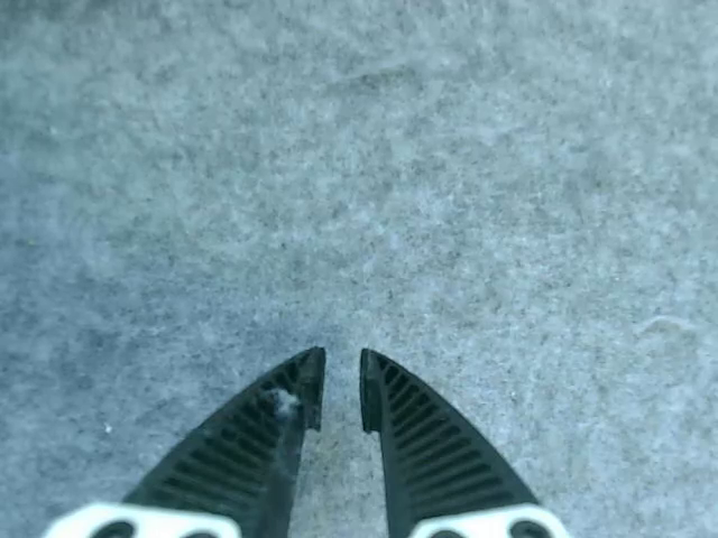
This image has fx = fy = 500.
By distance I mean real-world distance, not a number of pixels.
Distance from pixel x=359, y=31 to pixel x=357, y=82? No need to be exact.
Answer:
2cm
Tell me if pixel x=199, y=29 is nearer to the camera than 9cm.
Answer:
No
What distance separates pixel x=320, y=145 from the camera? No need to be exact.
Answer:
16cm
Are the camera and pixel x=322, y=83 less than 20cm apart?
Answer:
Yes
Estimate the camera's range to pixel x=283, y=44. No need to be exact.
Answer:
17cm
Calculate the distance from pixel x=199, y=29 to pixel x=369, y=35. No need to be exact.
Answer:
6cm
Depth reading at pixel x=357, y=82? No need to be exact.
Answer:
17cm
